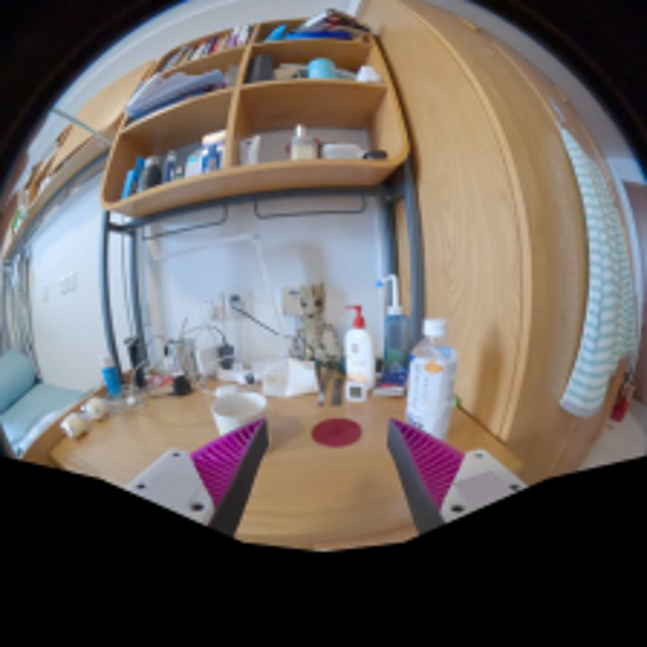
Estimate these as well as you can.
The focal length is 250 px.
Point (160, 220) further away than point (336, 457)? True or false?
true
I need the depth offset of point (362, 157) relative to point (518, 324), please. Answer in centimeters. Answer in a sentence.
That's about 18.8 cm.
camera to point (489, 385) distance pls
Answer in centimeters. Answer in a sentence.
I'd estimate 37.6 cm.
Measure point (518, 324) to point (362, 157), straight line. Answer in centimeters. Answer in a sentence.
That's roughly 47.8 cm.
